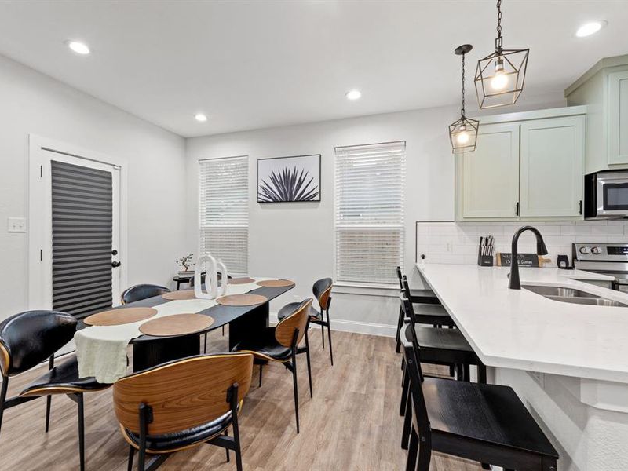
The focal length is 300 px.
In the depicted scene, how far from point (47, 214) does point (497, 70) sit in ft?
12.3

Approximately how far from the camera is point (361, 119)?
12.7 feet

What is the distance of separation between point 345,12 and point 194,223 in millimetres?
3635

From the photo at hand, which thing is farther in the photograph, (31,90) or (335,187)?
(335,187)

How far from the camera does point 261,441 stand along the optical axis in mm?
1825

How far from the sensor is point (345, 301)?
3.92 meters

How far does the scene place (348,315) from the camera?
154 inches

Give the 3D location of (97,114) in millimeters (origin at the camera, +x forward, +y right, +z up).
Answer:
(3276, -2470, 1384)

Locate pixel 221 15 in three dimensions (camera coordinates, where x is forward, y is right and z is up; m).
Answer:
(2.04, -0.64, 1.53)

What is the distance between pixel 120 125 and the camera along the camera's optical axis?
11.7 ft

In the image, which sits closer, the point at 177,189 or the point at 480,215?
the point at 480,215

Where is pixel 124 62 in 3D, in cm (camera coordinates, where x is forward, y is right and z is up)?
(258, -170, 155)

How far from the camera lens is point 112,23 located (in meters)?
2.10

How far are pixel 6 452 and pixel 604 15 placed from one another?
15.4 ft

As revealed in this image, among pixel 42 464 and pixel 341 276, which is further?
pixel 341 276

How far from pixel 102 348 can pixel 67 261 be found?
2.19 meters

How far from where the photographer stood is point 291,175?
13.5 feet

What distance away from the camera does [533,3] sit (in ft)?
6.52

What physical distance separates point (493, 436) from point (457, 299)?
752 millimetres

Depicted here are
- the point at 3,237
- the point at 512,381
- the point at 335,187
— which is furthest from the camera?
the point at 335,187

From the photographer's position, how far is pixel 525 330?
1.11 metres

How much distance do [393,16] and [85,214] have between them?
3.49 meters

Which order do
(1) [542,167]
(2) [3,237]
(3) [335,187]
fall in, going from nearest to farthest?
(2) [3,237] → (1) [542,167] → (3) [335,187]
